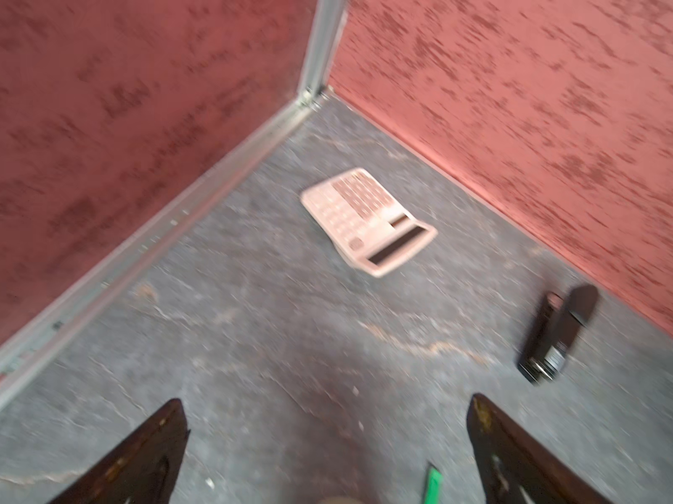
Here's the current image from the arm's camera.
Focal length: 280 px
Query: How far off is the pinkish calculator at pixel (x=366, y=221) from whoever took this picture?
(1) 19.3 cm
(2) 36.0 cm
(3) 67.1 cm
Result: 2
Query: Less than 20 cm between the lens and the black stapler at pixel (x=555, y=337)?
(1) Yes
(2) No
Result: 2
Query: camera to the surface at (x=83, y=267) distance pls
(1) 28.4 cm
(2) 15.0 cm
Result: 1
Query: Distance, the black stapler at pixel (x=555, y=337) to the pinkish calculator at pixel (x=366, y=221)?
(1) 42.6 cm
(2) 26.8 cm
Result: 2
Query: Is the surface at (x=329, y=436) nearer to the camera than the surface at (x=32, y=145), or the other way round?
(1) the surface at (x=329, y=436)
(2) the surface at (x=32, y=145)
Result: 2
